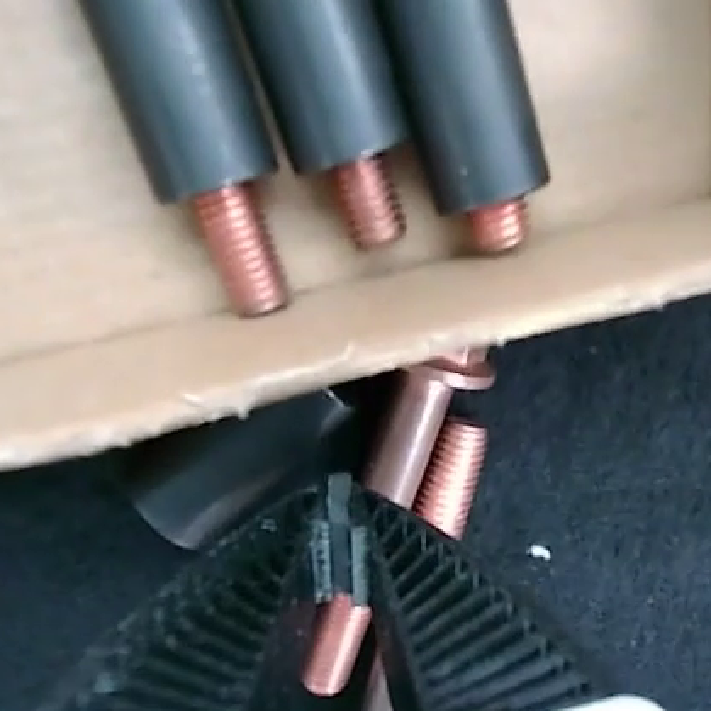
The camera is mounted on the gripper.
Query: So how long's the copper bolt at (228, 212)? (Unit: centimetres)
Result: 2.1 cm
